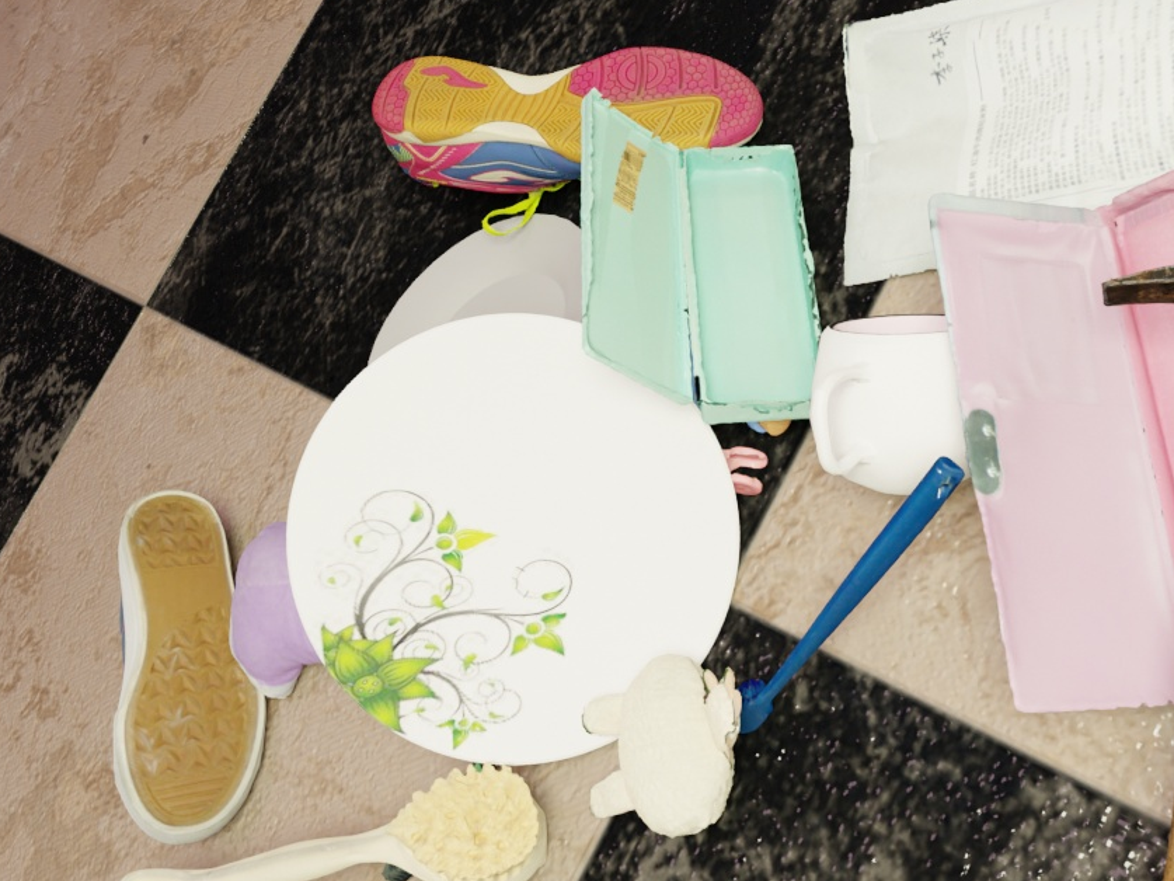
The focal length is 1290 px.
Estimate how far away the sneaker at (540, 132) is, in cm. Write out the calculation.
Edge pixels: (378, 127), (763, 115)
Real span parallel to the image plane ~ 24.1 cm
Span in pixels = sqrt((763 - 378)**2 + (127 - 115)**2) = 385 px
Distance from the camera = focal length * real span / span in pixels = 1290 * 24.1 / 385 = 80.8 cm
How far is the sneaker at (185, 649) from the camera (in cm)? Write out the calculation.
Edge pixels: (190, 493), (190, 842)
Real span parallel to the image plane ~ 22.5 cm
Span in pixels = 842 - 493 = 349 px
Distance from the camera = focal length * real span / span in pixels = 1290 * 22.5 / 349 = 83.2 cm
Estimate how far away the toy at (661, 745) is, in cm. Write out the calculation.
Edge pixels: (670, 654), (671, 838)
Real span parallel to the image plane ~ 8.8 cm
Span in pixels = sqrt((671 - 670)**2 + (838 - 654)**2) = 184 px
Distance from the camera = focal length * real span / span in pixels = 1290 * 8.8 / 184 = 61.7 cm
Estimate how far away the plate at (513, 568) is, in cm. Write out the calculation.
Edge pixels: (285, 537), (738, 537)
Real span parallel to the image plane ~ 23.5 cm
Span in pixels = 738 - 285 = 453 px
Distance from the camera = focal length * real span / span in pixels = 1290 * 23.5 / 453 = 66.9 cm
